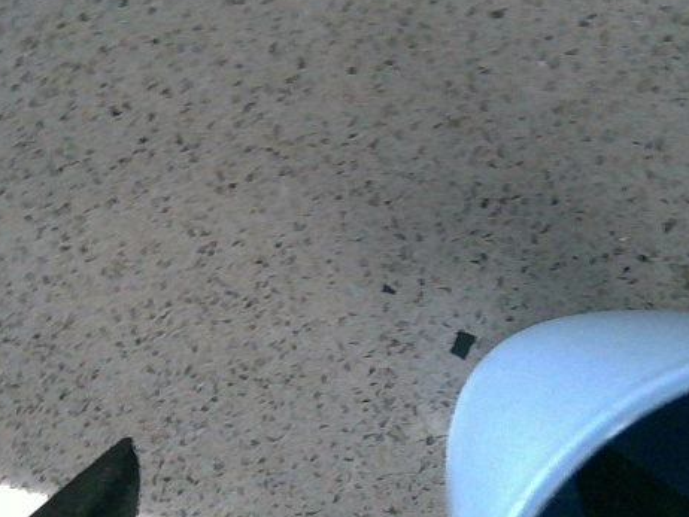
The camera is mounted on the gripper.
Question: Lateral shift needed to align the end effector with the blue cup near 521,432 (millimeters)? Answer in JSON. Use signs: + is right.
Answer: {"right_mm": 22}

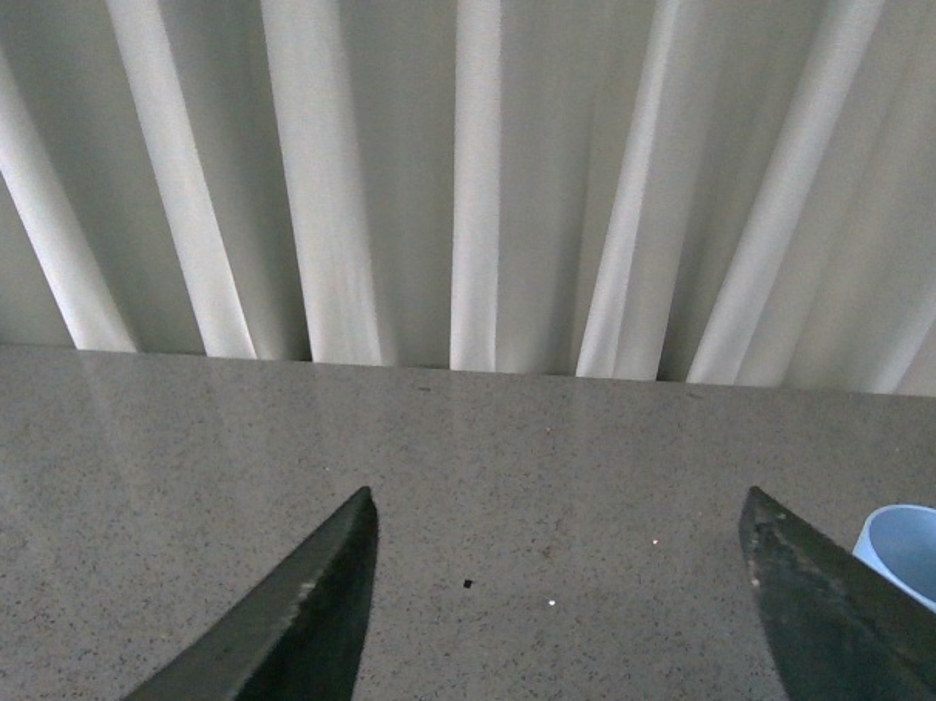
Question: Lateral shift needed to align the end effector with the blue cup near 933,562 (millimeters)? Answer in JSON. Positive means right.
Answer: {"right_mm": 249}

